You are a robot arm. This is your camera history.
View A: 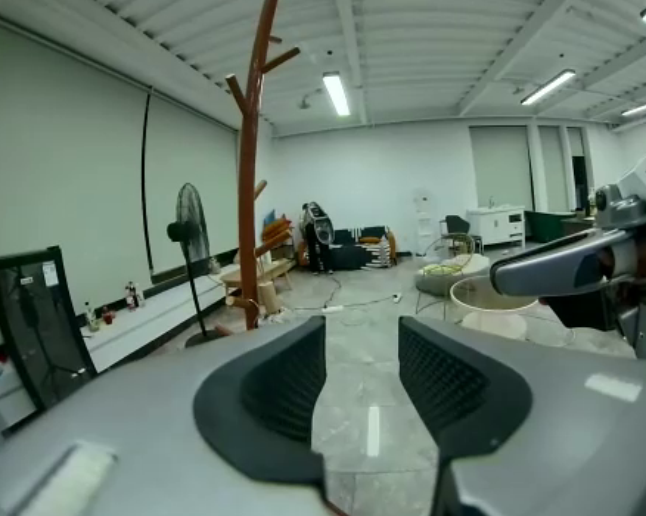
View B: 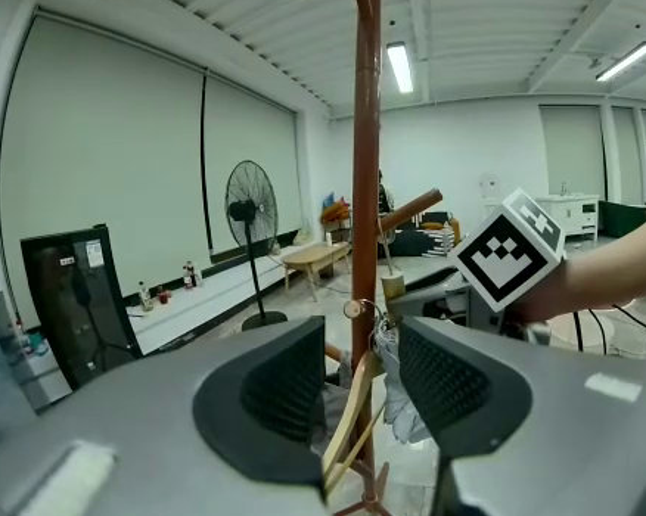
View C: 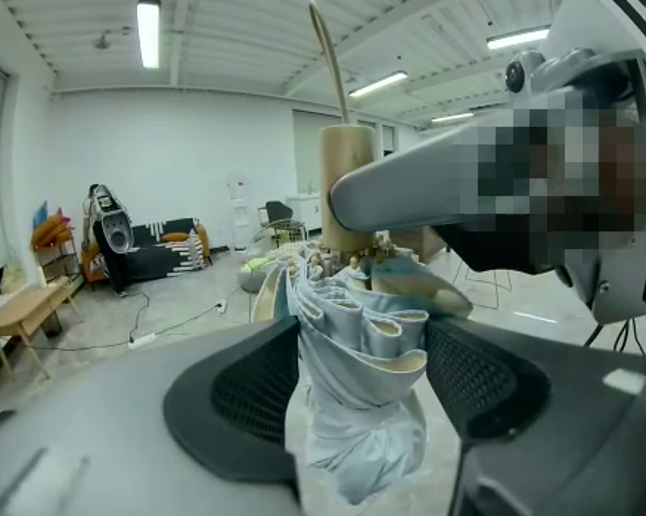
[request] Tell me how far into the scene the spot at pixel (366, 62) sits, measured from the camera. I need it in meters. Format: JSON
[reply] {"answer_m": 2.42}
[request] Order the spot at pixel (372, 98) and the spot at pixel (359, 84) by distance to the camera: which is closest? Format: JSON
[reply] {"answer": "spot at pixel (359, 84)"}
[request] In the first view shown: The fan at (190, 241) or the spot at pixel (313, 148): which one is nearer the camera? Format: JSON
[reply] {"answer": "fan at (190, 241)"}
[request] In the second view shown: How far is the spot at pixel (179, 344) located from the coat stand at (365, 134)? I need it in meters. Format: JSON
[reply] {"answer_m": 2.08}
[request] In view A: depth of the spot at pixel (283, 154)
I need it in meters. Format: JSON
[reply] {"answer_m": 4.07}
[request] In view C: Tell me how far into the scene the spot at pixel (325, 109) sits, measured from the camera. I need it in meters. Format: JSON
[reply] {"answer_m": 4.01}
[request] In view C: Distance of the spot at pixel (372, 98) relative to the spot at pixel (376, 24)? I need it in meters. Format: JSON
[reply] {"answer_m": 2.59}
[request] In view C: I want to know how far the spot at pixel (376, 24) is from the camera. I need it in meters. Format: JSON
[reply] {"answer_m": 1.49}
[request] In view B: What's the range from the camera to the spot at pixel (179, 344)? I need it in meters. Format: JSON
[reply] {"answer_m": 1.69}
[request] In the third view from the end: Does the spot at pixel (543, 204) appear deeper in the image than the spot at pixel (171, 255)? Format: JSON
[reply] {"answer": true}
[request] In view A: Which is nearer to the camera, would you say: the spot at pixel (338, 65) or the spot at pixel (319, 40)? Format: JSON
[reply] {"answer": "spot at pixel (319, 40)"}
